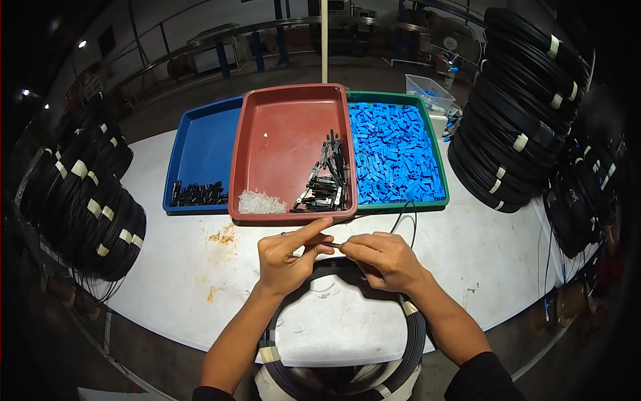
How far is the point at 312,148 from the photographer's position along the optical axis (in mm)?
477

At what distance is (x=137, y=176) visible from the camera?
543 mm

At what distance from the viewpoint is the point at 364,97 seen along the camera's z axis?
1.641ft

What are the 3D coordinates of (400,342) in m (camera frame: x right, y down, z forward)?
(0.139, 0.237, 0.269)

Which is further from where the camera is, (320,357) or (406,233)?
(406,233)

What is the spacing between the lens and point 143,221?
420mm

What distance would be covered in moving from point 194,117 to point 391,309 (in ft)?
2.38

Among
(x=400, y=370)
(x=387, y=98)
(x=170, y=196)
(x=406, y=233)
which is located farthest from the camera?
(x=387, y=98)

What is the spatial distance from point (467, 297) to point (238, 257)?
18.61 inches

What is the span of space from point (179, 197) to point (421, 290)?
57.2cm

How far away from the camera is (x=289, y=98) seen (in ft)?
1.68

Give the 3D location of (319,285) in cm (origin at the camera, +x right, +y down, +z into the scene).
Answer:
(0.1, 14.9, 34.7)

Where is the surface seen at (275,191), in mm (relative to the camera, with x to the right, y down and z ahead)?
(-97, -24, 454)

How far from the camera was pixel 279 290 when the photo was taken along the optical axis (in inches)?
10.01

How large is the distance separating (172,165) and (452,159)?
2.644ft

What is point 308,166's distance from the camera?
46.6 cm

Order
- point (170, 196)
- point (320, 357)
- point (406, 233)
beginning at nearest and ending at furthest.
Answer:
1. point (320, 357)
2. point (406, 233)
3. point (170, 196)

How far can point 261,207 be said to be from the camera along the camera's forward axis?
0.43 metres

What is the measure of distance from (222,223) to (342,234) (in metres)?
0.27

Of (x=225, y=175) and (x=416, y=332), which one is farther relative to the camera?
(x=225, y=175)

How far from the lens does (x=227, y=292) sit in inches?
13.22

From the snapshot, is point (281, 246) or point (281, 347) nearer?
point (281, 246)

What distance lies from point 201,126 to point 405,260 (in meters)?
0.62
